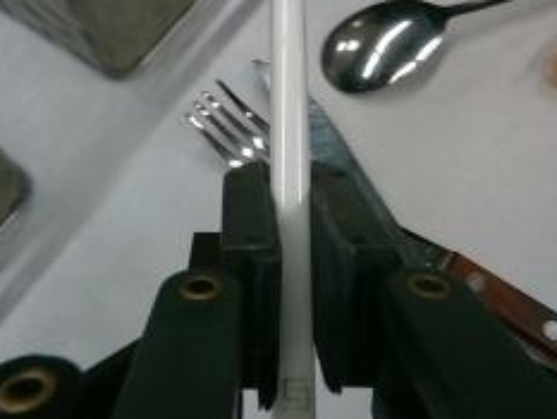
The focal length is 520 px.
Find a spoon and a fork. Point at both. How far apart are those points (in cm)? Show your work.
Spoon: at (381, 44), depth ~ 21.0 cm
Fork: at (240, 142), depth ~ 20.3 cm
Offset in the image plane ~ 7.0 cm
Depth offset = 21.0 - 20.3 = 0.7 cm
Distance = sqrt(offset in the image plane**2 + depth offset**2) = sqrt(7.0**2 + 0.7**2) = 7.0 cm
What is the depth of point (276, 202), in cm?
9.7
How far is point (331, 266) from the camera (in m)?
0.081
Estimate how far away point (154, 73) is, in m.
0.221
